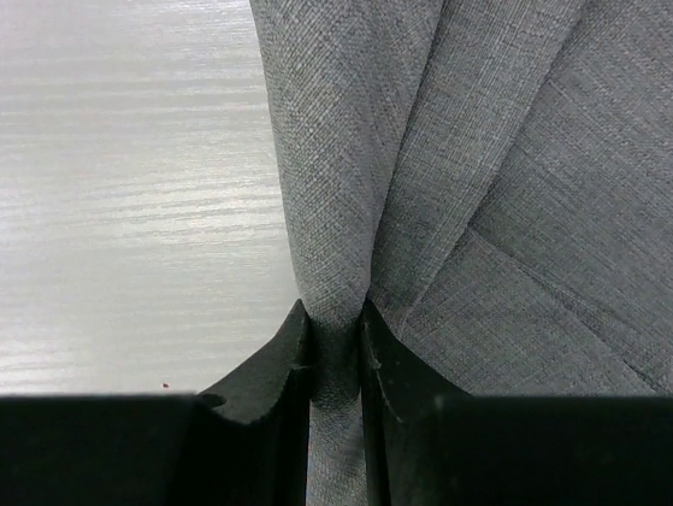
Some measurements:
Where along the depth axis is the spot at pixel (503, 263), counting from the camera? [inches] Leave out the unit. 5.9
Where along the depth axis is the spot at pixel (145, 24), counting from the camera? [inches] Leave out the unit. 5.2
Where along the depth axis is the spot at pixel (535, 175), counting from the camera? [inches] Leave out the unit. 5.5
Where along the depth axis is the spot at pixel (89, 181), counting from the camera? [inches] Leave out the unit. 5.8
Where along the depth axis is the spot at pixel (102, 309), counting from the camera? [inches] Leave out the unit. 6.3
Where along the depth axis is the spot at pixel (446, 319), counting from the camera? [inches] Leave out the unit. 6.1
